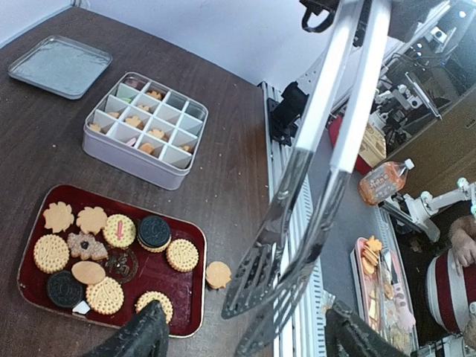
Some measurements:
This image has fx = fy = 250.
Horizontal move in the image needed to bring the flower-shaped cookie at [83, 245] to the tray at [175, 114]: right.
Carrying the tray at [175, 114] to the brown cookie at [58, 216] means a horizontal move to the left in the frame.
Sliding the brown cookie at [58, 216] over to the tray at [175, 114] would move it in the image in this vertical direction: up.
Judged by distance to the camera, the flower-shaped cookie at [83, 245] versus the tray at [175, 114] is closer.
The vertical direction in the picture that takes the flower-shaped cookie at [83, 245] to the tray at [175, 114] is up.
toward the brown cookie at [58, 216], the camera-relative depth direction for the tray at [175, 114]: closer
